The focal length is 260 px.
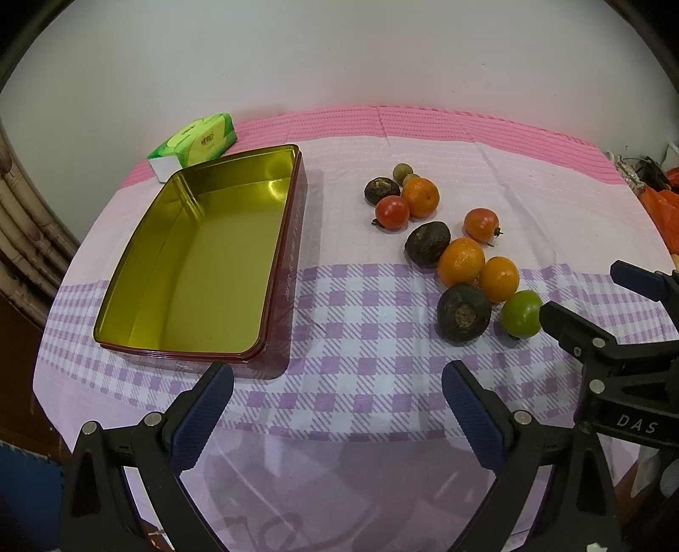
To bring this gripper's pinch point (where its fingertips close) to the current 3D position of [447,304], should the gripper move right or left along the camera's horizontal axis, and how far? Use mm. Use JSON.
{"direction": "right", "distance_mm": 80}

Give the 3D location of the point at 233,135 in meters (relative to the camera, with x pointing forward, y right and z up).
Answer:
(0.398, -0.193, 0.283)

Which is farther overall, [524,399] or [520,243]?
[520,243]

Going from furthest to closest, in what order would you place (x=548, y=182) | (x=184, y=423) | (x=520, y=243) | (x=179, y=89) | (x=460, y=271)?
(x=179, y=89) → (x=548, y=182) → (x=520, y=243) → (x=460, y=271) → (x=184, y=423)

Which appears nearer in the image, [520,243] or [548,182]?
[520,243]

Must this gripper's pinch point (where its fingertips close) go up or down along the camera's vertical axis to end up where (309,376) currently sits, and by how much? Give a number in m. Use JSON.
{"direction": "down", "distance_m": 0.029}

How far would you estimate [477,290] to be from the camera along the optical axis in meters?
0.17

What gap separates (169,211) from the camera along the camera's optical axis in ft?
0.92

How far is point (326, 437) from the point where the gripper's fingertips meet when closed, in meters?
0.07

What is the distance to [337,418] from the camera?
0.17 meters

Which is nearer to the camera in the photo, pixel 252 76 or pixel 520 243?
pixel 520 243

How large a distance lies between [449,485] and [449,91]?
61.4cm

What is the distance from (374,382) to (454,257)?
111mm

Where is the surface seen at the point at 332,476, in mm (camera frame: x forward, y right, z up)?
(144, -4, -126)

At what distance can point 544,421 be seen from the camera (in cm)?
13.8

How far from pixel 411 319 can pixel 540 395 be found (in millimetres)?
131

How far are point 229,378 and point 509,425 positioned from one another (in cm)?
10.7

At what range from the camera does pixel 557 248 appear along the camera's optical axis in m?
0.22

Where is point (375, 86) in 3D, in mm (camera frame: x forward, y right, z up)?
(402, 74, 400)

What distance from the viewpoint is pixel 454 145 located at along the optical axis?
0.34 metres

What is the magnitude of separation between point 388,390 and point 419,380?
0.02 meters

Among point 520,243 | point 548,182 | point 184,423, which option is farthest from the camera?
point 548,182

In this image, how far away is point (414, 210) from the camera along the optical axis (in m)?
0.24

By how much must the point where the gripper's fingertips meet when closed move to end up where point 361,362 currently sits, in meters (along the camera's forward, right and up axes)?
(0.054, 0.018, -0.019)

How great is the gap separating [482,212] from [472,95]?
1.291ft

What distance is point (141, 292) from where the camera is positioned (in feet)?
0.76

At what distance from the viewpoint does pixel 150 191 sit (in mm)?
367
